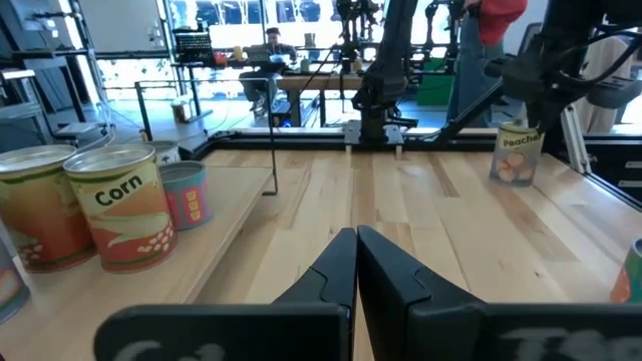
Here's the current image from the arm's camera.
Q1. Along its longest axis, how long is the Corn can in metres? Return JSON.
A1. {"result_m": 0.11}

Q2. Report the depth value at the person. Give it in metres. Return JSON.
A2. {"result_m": 3.35}

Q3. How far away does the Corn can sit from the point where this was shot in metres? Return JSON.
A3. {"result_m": 0.26}

